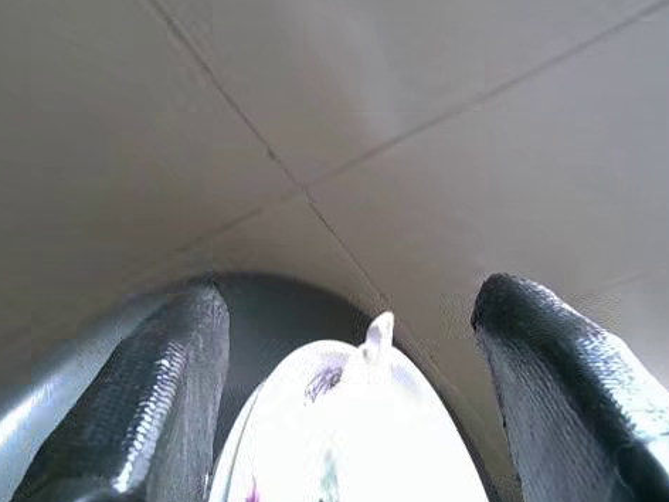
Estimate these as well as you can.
camera to the surface at (499, 387) distance pls
In cm, please. No need to be exact. Use a full sentence.
Answer: Looking through the camera, the surface at (499, 387) is about 10 centimetres away.
What is the Euclidean distance between the surface at (272, 148) and the surface at (492, 70) (cm)? No need to be exact. Use a full sentence.
Answer: In the real scene, the surface at (272, 148) and the surface at (492, 70) are separated by 13 centimetres, point to point.
Can you tell if the surface at (357, 240) is closer to the camera than the surface at (492, 70)?
Answer: No.
Estimate how far from the lens the surface at (27, 204) is. In cm, please. No need to be exact. Use a full sentence.
Answer: Looking through the camera, the surface at (27, 204) is about 34 centimetres away.
